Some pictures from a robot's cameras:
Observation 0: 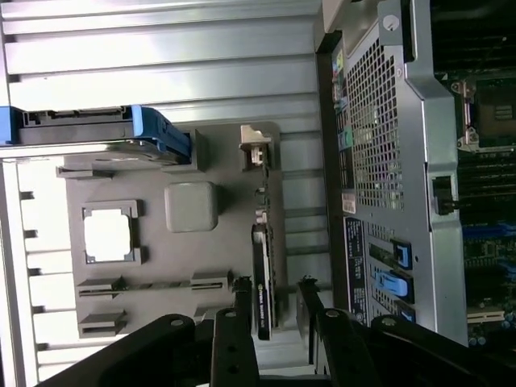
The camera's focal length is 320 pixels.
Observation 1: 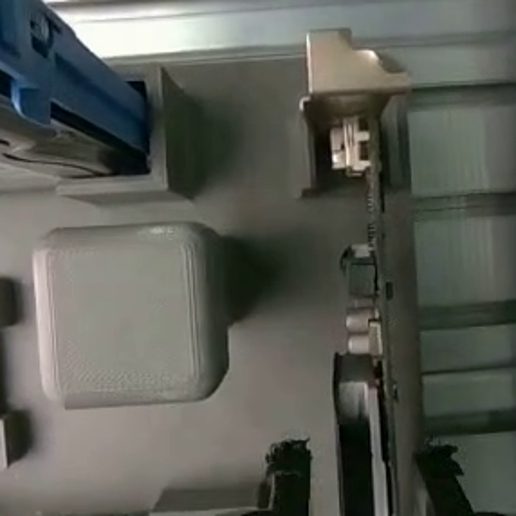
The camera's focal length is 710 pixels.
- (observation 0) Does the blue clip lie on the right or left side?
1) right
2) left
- 1)
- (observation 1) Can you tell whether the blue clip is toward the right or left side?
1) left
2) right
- 1)
